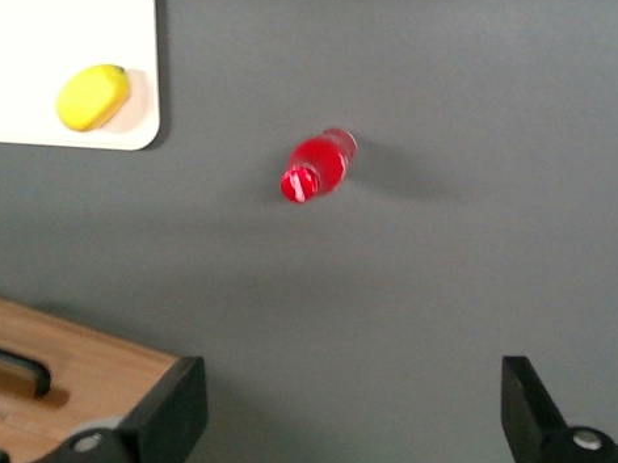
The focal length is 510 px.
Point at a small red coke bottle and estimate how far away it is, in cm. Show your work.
Position in the image: (319, 161)
Edge pixels: (298, 145), (337, 184)
Size in pixels = sqrt((337 - 298)**2 + (184 - 145)**2) = 55 px
Actual size ~ 4.7 cm
Distance from the camera = focal length * actual size / size in pixels = 510 * 4.7 / 55 = 43.6 cm
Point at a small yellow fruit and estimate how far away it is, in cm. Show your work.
Position in the image: (95, 93)
Edge pixels: (64, 124), (121, 67)
Size in pixels = sqrt((121 - 64)**2 + (124 - 67)**2) = 81 px
Actual size ~ 8.3 cm
Distance from the camera = focal length * actual size / size in pixels = 510 * 8.3 / 81 = 52.3 cm
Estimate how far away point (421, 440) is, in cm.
64.2
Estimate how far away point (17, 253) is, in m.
0.603
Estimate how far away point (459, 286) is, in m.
0.593
